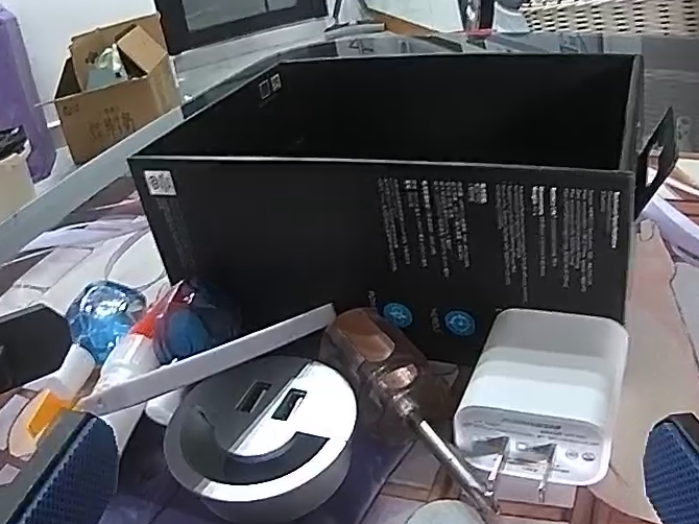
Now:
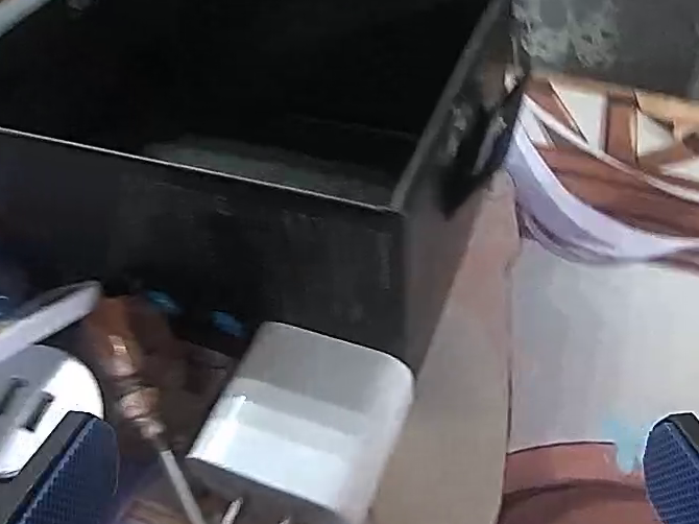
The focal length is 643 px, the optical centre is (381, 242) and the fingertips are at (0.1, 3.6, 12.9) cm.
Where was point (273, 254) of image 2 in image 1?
[518, 235]
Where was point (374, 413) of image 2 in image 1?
[611, 359]
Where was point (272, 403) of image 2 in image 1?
[526, 360]
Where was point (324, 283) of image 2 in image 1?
[559, 255]
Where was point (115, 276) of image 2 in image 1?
[345, 295]
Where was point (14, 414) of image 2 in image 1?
[263, 409]
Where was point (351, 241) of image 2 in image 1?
[587, 207]
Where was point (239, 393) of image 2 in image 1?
[493, 358]
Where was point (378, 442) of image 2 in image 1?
[618, 381]
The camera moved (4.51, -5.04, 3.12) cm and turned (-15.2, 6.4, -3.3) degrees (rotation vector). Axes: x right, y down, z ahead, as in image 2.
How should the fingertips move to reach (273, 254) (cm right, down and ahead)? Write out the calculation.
In image 1: (518, 235)
Lens distortion: small
Corrected for the turn = (518, 235) rotated by (15.2, -6.4, 3.3) degrees = (453, 68)
Shift in y = 68 - 254 = -186 px
Pixels from centre = 68 - 242 = -174 px
Depth = (focal length * move down - pixels from centre * move ahead) / shift = (643 * (-5.04) - (-174) * 3.12) / (-186) = (-3240.72 - (-542.88)) / (-186) = -2697.84 / (-186) = 14.5 cm
Right of the camera = (x - centre x) * depth / focal length = (273 - 381) * 14.5 / 643 = -2.4 cm
Down from the camera = (y - centre y) * depth / focal length = (254 - 242) * 14.5 / 643 = 0.3 cm
From the fingertips = (right, down, depth) - fingertips = (-2.4, 0.3, 14.5) - (0.1, 3.6, 12.9) = (-2.5, -3.3, 1.6) cm
Between the fingers? no
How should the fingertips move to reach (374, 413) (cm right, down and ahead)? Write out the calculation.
In image 1: (611, 359)
Lens distortion: large, but it has little effect on this depth
Corrected for the turn = (611, 359) rotated by (15.2, -6.4, 3.3) degrees = (528, 196)
Shift in y = 196 - 413 = -217 px
Pixels from centre = 196 - 242 = -46 px
Depth = (focal length * move down - pixels from centre * move ahead) / shift = (643 * (-5.04) - (-46) * 3.12) / (-217) = (-3240.72 - (-143.52)) / (-217) = -3097.2 / (-217) = 14.3 cm
Right of the camera = (x - centre x) * depth / focal length = (374 - 381) * 14.3 / 643 = -0.2 cm
Down from the camera = (y - centre y) * depth / focal length = (413 - 242) * 14.3 / 643 = 3.8 cm
From the fingertips = (right, down, depth) - fingertips = (-0.2, 3.8, 14.3) - (0.1, 3.6, 12.9) = (-0.3, 0.2, 1.4) cm
Between the fingers? maybe
